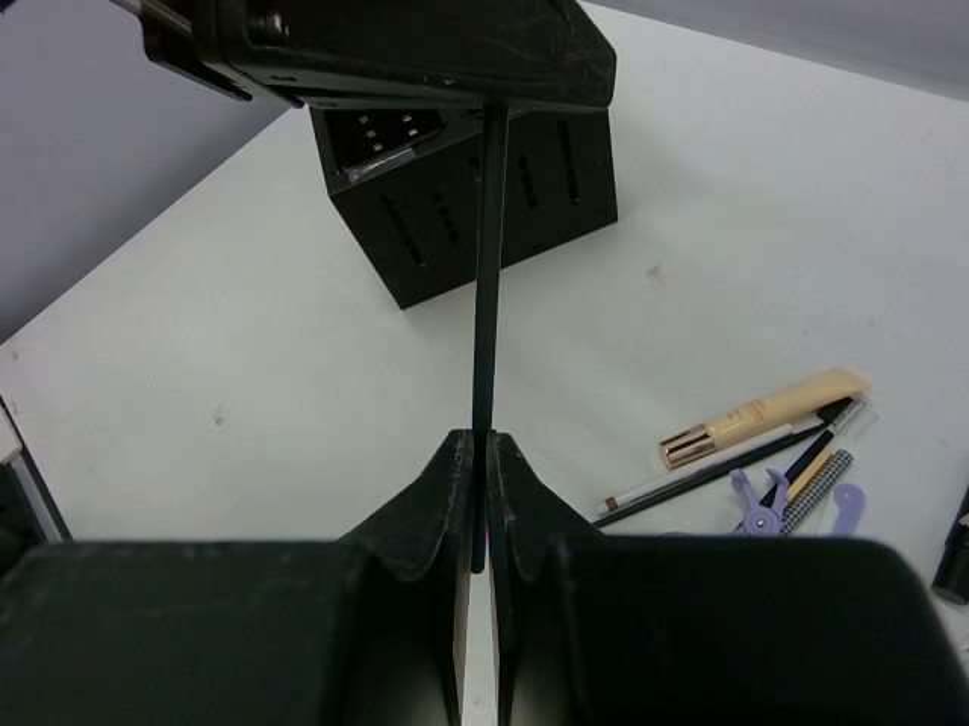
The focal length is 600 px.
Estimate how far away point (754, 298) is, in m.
0.407
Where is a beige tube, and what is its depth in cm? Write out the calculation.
Pixel: (806, 397)
Opposite edges: (661, 456), (858, 376)
Apparent span = √((858 − 661)² + (456 − 376)²) = 213 px
Real span ≈ 12.6 cm
Distance = focal length × real span / apparent span = 600 × 12.6 / 213 = 35.5 cm
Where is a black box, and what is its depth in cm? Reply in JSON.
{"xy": [401, 170], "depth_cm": 37.5}
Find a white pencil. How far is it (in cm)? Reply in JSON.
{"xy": [715, 460], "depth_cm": 35.4}
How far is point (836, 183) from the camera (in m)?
0.437
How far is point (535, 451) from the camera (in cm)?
39.1
